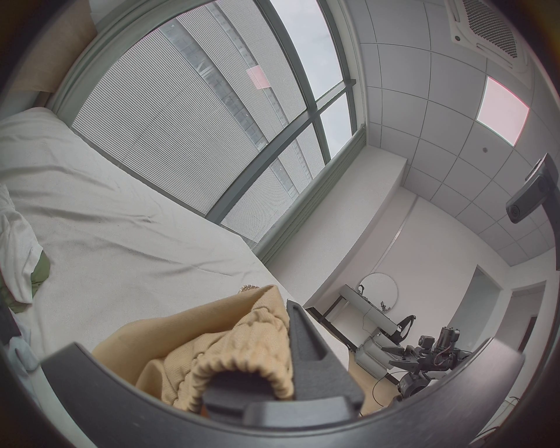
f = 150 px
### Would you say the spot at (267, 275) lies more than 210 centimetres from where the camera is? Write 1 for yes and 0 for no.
0

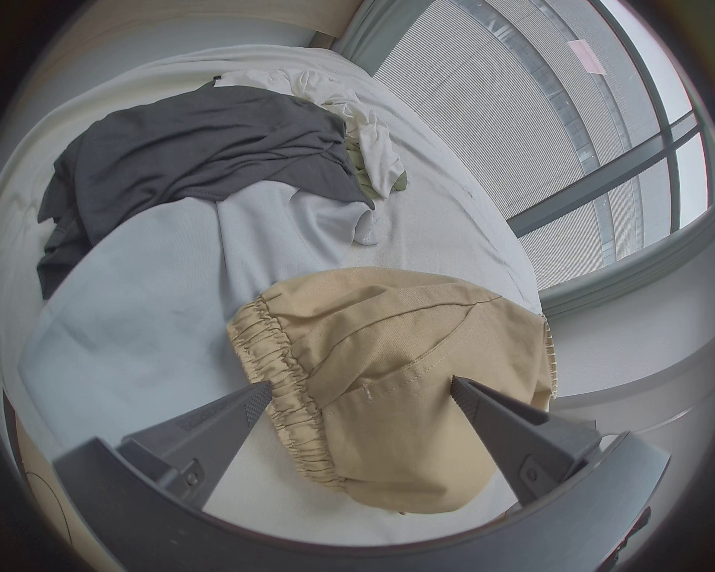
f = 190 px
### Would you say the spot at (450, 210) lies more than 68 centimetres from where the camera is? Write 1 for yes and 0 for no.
0

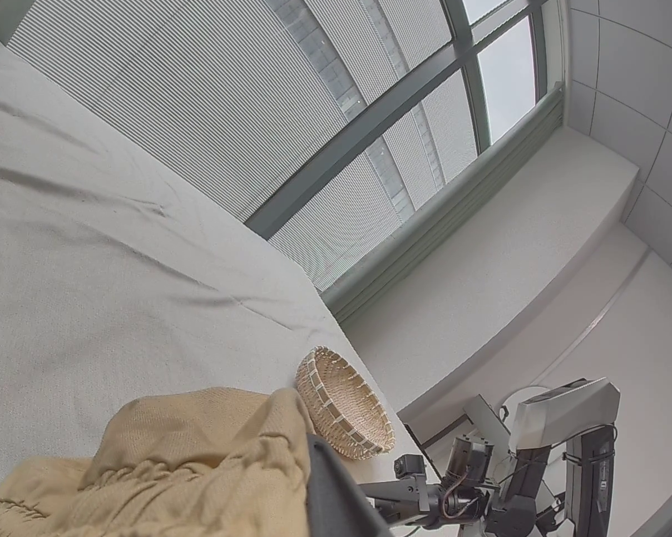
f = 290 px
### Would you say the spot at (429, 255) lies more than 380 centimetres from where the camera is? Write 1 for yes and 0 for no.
0

